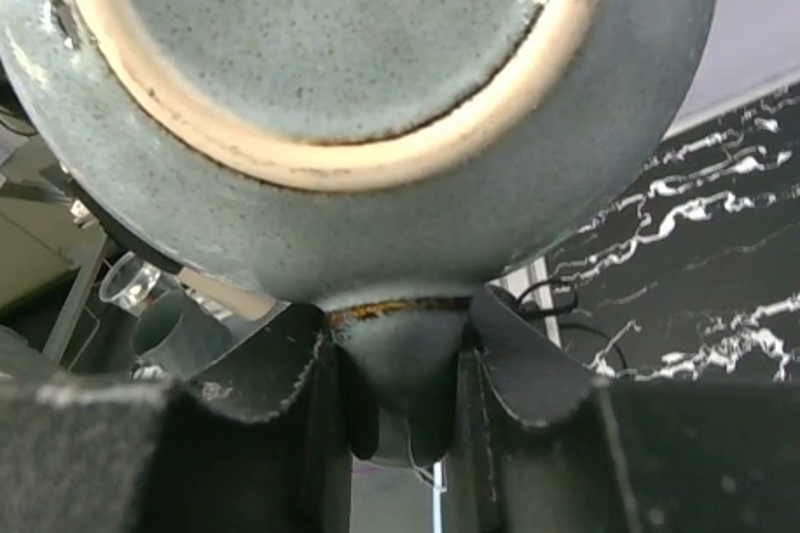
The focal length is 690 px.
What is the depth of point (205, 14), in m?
0.074
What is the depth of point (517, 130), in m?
0.077
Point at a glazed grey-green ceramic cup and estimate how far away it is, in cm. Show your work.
Position in the image: (351, 14)
Edges: (9, 69), (694, 69)
Span in pixels = 694 − 9 = 685 px
True span ≈ 8.2 cm
Distance from the camera = focal length × true span ÷ span in pixels = 690 × 8.2 ÷ 685 = 8.3 cm
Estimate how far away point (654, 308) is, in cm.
55.7
